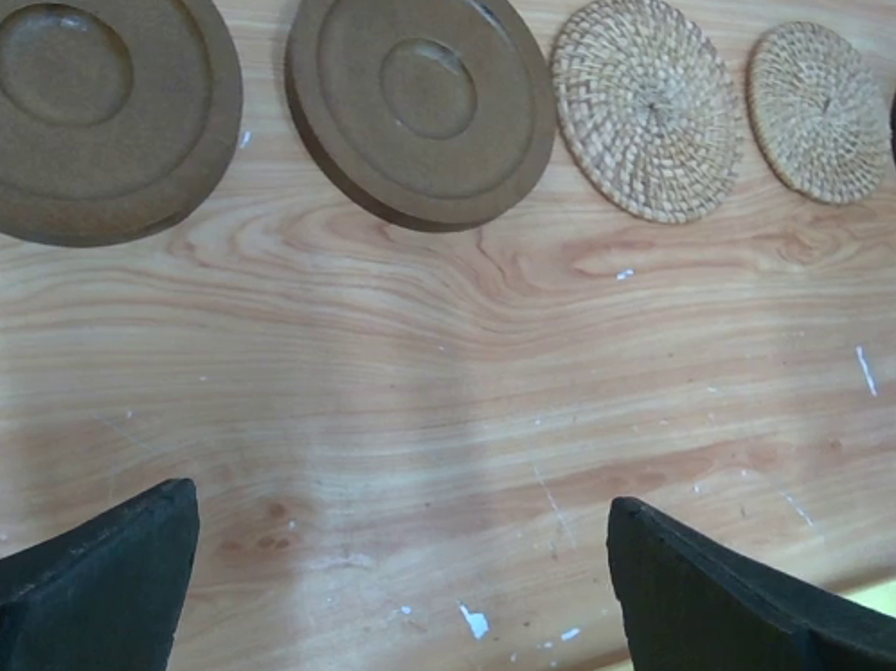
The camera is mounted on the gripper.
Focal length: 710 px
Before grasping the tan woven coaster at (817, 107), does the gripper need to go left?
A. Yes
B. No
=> B
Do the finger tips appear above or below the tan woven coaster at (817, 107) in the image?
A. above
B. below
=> B
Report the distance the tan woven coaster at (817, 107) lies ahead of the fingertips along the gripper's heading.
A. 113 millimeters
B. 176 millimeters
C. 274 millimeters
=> C
